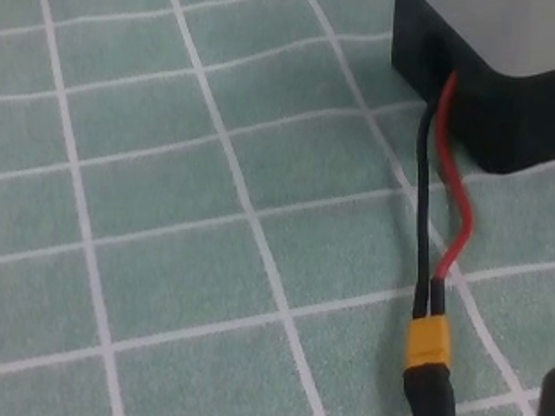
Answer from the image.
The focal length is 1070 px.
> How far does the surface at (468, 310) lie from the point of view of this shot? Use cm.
29.0
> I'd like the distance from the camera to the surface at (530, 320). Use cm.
28.6
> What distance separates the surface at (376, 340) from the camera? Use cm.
28.3
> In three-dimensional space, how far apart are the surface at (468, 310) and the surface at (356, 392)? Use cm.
4.0
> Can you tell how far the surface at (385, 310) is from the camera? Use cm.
29.1
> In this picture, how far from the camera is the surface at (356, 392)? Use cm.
27.1
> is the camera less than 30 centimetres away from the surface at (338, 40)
nope
